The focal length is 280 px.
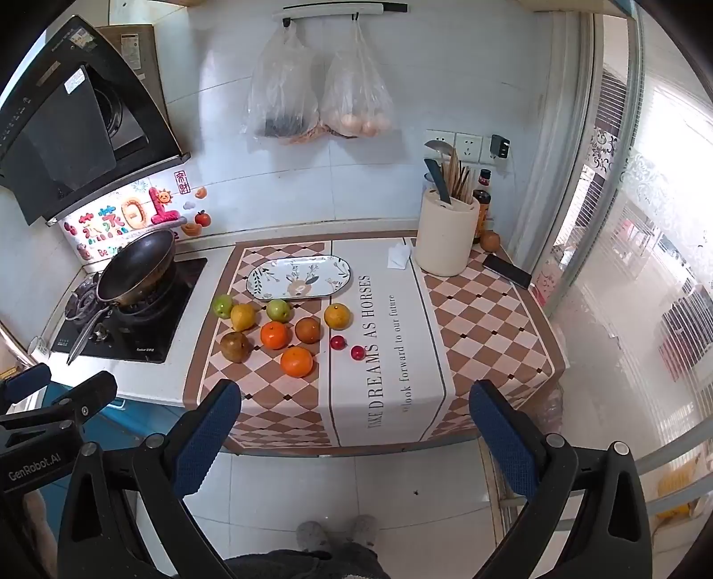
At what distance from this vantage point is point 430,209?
614 mm

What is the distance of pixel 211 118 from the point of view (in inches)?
21.44

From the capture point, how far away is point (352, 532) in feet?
2.660

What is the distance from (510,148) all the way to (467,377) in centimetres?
68.3

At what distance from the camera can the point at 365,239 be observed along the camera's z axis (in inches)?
33.21

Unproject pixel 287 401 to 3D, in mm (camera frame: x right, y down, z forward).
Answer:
(-130, 191, 497)

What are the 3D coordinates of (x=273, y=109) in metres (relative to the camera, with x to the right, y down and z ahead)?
(-0.175, -0.420, 0.471)

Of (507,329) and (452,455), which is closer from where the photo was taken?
(507,329)

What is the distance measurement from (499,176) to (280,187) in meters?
0.679

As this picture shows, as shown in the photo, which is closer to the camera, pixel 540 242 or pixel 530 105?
pixel 530 105

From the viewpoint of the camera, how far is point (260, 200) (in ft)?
2.510

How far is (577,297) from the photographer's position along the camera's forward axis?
607 mm

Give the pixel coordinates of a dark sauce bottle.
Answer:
(482,209)

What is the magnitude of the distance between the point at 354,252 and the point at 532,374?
1.901 ft

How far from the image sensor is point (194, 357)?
1.845 feet

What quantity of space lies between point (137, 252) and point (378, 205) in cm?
80.7

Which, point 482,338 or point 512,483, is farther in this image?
point 482,338

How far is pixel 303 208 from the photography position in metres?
0.799
